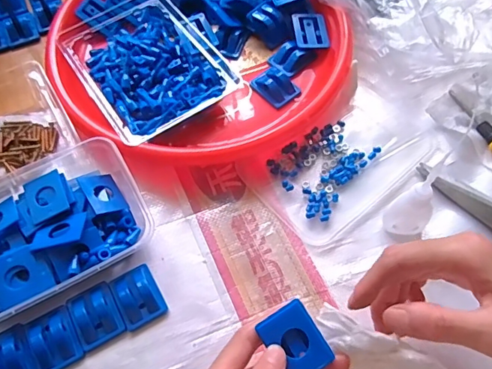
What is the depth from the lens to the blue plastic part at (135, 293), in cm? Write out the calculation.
Edge pixels: (125, 273), (150, 322)
Actual size parallel to the image plane ≈ 4.3 cm
Size in the image = √((150 - 125)² + (322 - 273)²) = 55 px
Focal length ≈ 450 px
Distance from the camera = focal length · actual size / size in the image = 450 · 4.3 / 55 = 35.2 cm
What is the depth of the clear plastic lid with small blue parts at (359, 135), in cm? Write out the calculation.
Edge pixels: (410, 111), (295, 230)
Actual size parallel to the image plane ≈ 15.2 cm
Size in the image = √((410 - 295)² + (230 - 111)²) = 165 px
Distance from the camera = focal length · actual size / size in the image = 450 · 15.2 / 165 = 41.5 cm
